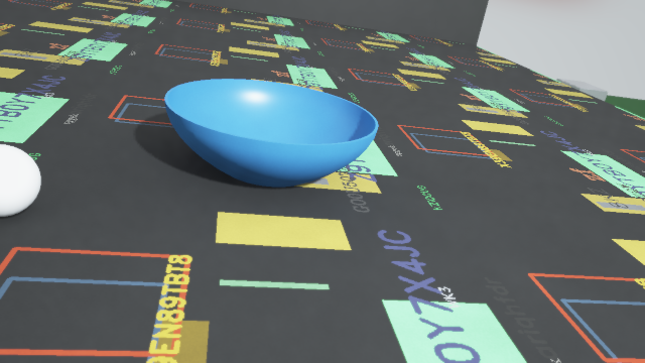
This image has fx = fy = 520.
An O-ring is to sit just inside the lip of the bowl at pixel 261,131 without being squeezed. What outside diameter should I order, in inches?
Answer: approx. 4.4 in
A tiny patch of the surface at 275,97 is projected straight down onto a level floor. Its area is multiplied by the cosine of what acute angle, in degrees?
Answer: approx. 65°
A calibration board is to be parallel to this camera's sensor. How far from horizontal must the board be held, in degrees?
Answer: approx. 67°
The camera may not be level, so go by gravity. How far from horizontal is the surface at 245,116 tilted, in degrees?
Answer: approx. 45°
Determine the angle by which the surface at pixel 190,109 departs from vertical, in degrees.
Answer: approx. 34°
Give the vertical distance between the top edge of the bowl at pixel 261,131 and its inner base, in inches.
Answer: approx. 1.3 in
